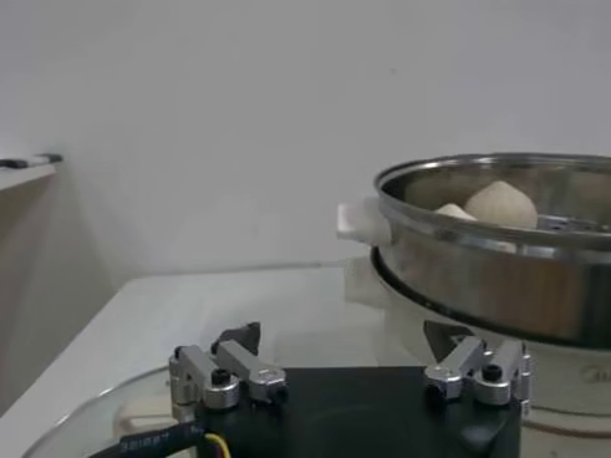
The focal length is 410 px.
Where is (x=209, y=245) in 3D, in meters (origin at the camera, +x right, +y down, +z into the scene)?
(-0.168, 0.030, 0.728)

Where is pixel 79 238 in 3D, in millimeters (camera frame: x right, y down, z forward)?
(-394, 17, 725)

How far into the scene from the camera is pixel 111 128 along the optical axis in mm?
669

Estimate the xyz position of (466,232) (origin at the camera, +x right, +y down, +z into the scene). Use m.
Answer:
(0.103, 0.002, 0.257)

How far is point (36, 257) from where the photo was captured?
735mm

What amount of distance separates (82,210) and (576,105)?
83.9 cm

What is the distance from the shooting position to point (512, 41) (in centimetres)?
61.0

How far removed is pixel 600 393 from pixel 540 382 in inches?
1.43

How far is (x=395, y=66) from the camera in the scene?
62.8cm

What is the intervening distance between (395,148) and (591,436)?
49.2 cm

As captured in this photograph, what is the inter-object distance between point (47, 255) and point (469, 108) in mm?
762

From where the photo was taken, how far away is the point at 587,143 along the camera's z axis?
2.161ft

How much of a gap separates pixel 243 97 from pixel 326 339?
15.37 inches

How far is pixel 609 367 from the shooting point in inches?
9.52

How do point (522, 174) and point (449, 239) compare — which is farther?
point (522, 174)

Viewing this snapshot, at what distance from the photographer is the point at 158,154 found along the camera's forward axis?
2.235ft

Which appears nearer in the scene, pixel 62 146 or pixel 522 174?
pixel 522 174

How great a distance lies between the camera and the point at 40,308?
76.6 cm

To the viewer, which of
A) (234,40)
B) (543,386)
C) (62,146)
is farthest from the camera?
(62,146)

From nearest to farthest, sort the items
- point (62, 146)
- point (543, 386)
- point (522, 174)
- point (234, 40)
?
point (543, 386), point (522, 174), point (234, 40), point (62, 146)

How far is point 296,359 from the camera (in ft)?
1.592

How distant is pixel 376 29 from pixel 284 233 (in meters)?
0.356
